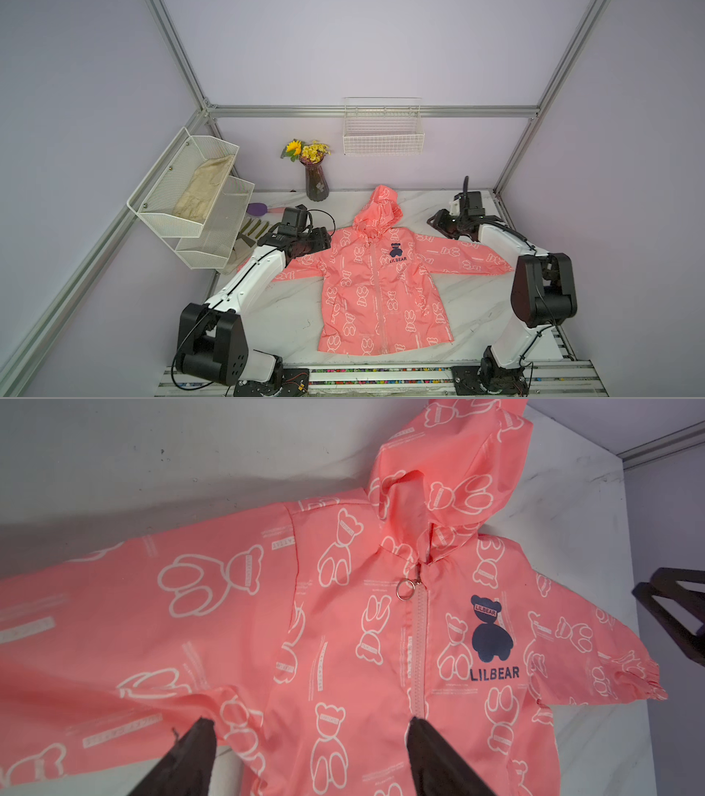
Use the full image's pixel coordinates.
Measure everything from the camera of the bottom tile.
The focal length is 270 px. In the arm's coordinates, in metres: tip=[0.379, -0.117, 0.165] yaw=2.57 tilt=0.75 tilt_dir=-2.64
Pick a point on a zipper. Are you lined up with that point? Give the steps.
Zipper: at (418, 651)
Spot straight below the gripper: (255, 681)
Error right in the image ~ 0.179 m
Error up in the image ~ 0.010 m
Image right, in the arm's axes = (cos(yaw), sin(yaw)) = (cos(2.57), sin(2.57)) = (-0.841, 0.541)
Image up, in the arm's axes = (-sin(yaw), cos(yaw)) = (-0.541, -0.841)
Move = error right * image right + error up * image up = 0.179 * (-0.841, 0.541) + 0.010 * (-0.541, -0.841) = (-0.156, 0.088) m
Goal = tip + move = (0.379, -0.117) + (-0.156, 0.088) = (0.223, -0.029) m
Distance to move = sqrt((-0.156)**2 + 0.088**2) = 0.179 m
Lined up (within 0.02 m)? 0.179 >= 0.02, so no
